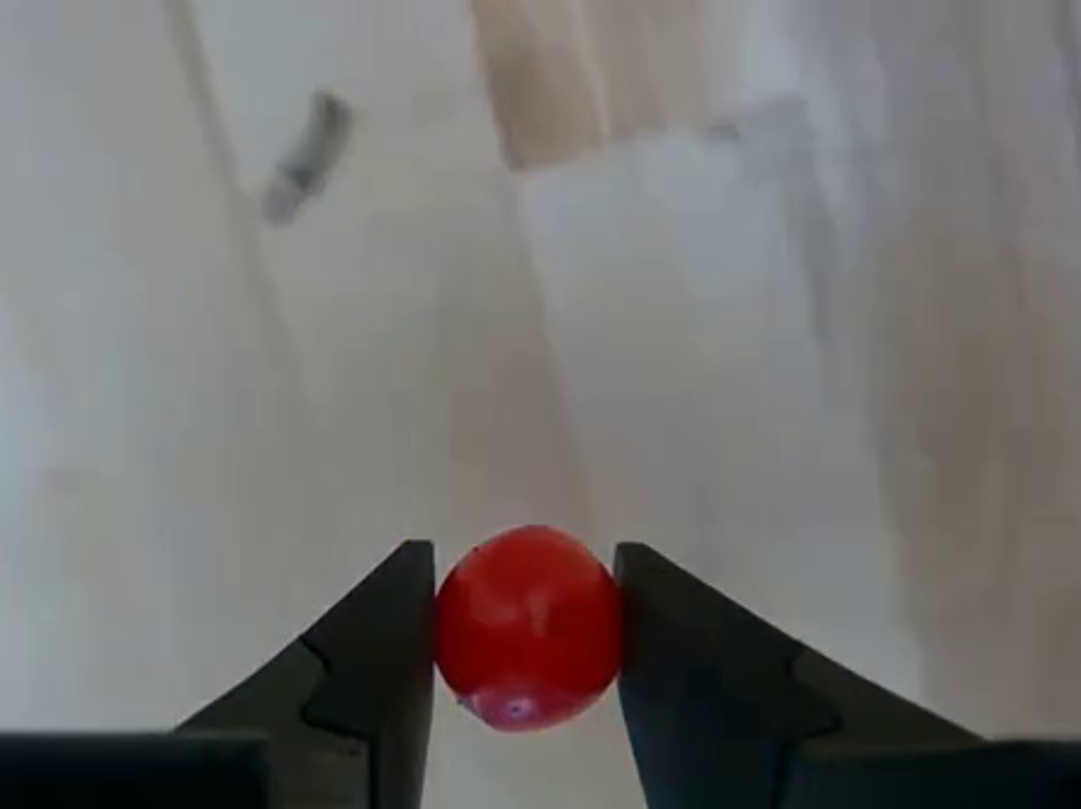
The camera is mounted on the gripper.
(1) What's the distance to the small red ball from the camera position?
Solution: Approximately 8.9 cm.
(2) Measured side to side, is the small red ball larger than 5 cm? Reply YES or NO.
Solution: NO.
